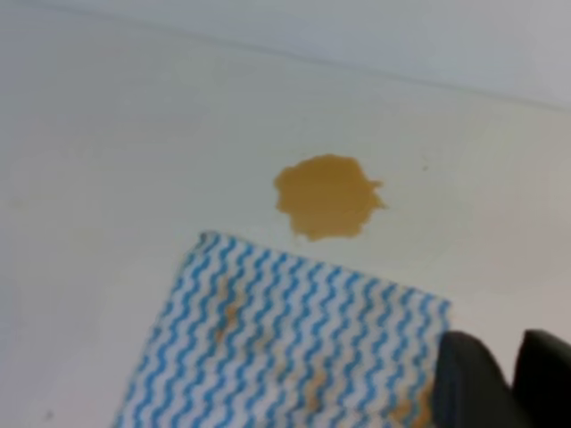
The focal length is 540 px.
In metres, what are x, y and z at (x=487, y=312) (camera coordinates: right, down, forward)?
(0.156, 0.061, 0.402)

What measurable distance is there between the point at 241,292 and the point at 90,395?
12.4 centimetres

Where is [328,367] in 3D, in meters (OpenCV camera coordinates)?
(0.037, 0.096, 0.378)

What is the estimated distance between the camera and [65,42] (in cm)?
54.8

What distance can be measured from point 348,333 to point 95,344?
18.1 centimetres

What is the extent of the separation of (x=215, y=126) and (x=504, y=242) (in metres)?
0.266

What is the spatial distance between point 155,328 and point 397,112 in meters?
0.291

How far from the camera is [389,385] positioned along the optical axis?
372 millimetres

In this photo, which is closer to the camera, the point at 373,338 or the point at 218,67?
the point at 373,338

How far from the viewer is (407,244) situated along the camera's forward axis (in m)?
0.431

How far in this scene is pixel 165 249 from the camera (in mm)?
427

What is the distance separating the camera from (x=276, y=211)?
446mm

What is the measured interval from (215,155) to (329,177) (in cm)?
10.2

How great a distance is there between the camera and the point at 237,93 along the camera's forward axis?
0.518m

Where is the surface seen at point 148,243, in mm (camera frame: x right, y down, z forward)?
(-101, 11, 430)

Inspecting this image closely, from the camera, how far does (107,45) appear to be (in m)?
0.548

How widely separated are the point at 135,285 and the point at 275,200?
5.19 inches

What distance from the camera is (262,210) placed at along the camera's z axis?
447 millimetres

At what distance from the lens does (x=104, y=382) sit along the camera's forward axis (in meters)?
0.374

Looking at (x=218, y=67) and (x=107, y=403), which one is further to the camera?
(x=218, y=67)
